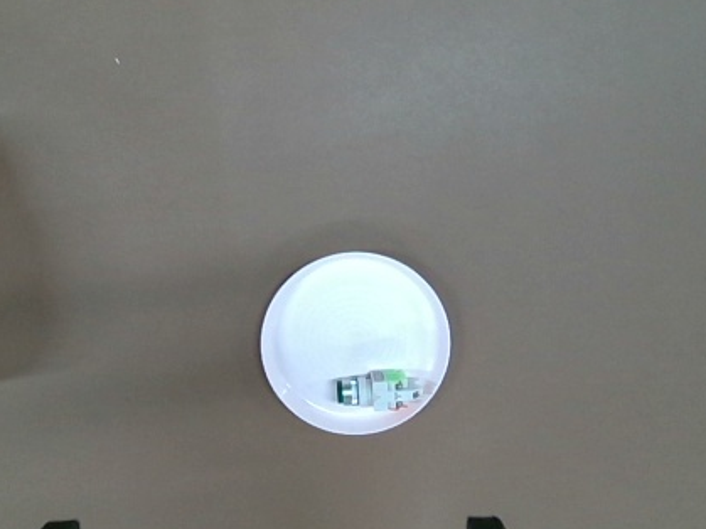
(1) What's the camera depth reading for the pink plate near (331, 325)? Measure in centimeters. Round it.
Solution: around 64 cm
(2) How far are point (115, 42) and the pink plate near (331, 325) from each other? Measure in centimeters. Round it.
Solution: around 33 cm
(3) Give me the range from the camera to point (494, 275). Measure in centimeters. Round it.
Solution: around 65 cm
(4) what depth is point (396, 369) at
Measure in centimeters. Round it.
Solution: around 65 cm
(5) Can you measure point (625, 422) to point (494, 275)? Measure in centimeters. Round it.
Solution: around 21 cm
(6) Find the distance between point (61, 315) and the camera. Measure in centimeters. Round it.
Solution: around 64 cm
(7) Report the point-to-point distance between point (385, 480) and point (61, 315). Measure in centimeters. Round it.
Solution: around 37 cm
